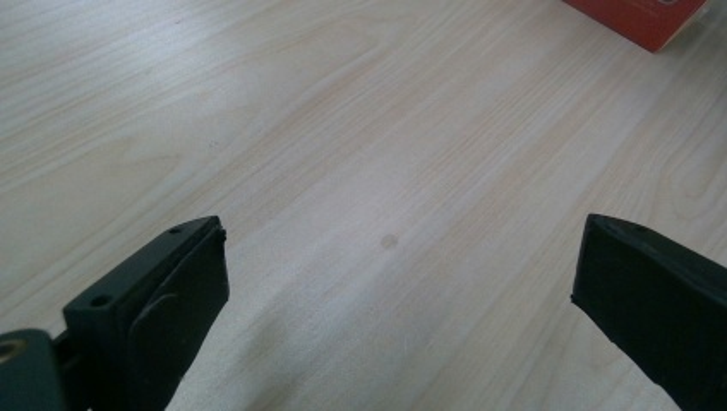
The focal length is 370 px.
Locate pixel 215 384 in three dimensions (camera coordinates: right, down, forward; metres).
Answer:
(-0.047, 0.056, 0.116)

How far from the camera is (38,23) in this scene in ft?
0.605

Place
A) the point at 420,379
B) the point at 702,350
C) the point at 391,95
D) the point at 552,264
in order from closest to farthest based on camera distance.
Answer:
the point at 702,350 → the point at 420,379 → the point at 552,264 → the point at 391,95

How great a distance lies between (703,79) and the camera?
0.205 metres

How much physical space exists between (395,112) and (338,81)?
0.032 metres

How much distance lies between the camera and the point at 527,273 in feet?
0.468

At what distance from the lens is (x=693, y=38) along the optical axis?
22.2 centimetres

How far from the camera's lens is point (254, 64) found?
182mm

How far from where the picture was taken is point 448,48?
20.0 centimetres

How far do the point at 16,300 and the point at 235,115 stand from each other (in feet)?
0.336

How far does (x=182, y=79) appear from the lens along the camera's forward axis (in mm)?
174

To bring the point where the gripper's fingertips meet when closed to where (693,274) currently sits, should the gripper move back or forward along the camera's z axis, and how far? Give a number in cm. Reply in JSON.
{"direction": "back", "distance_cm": 4.8}

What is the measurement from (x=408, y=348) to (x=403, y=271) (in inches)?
1.07

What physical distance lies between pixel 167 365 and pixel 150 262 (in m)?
0.019

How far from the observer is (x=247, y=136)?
16.2 cm

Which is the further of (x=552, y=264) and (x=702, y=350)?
(x=552, y=264)

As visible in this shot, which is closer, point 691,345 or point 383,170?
point 691,345

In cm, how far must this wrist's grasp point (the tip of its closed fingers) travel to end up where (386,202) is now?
3.9

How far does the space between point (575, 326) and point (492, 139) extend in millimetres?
85

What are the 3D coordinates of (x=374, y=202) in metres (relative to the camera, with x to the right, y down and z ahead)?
(0.004, -0.001, 0.151)

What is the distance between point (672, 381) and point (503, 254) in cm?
7.8

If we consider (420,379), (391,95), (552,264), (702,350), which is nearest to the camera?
(702,350)

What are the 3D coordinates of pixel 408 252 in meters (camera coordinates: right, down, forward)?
(0.017, 0.018, 0.142)

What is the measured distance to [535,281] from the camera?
0.463ft

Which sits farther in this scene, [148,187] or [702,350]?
[148,187]

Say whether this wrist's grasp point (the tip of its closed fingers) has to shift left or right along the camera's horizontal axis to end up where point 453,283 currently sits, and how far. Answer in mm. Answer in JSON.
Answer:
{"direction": "right", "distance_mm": 24}

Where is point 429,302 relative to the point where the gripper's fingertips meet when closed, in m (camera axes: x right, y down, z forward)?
(0.014, 0.027, 0.020)
